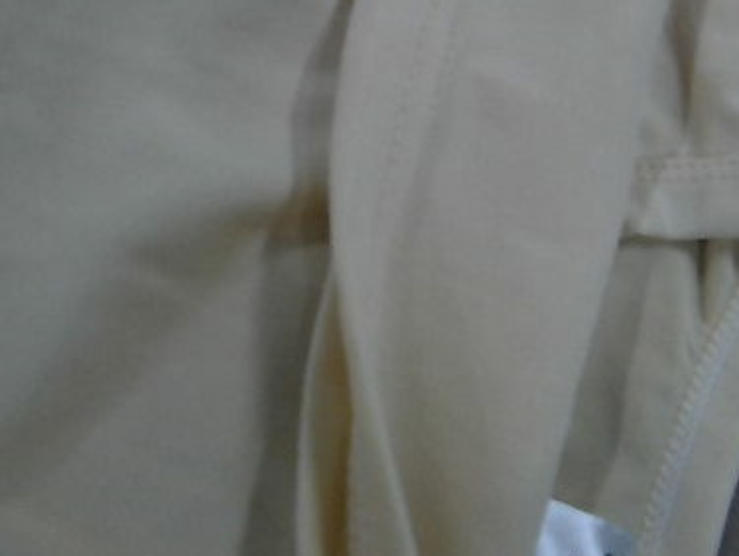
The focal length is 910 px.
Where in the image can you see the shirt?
(107, 139)

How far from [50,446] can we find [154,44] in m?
0.08

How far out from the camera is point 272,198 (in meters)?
0.17

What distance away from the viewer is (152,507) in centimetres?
15.9

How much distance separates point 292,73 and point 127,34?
0.03m

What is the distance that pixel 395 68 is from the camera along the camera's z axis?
179 millimetres

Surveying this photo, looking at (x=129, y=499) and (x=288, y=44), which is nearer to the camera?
(x=129, y=499)

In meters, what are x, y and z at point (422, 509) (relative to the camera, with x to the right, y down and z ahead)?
(0.009, 0.039, 0.158)

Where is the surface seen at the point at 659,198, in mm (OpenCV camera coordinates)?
(60, -16, 184)

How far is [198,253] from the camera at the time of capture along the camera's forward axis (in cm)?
16.7

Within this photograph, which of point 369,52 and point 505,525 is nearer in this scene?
point 505,525

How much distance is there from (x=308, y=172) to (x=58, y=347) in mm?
53

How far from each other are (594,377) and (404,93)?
6.7 cm

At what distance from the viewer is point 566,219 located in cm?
17.7

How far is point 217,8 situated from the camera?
0.18 meters

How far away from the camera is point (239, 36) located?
179 millimetres

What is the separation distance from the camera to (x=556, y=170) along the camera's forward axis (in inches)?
7.04
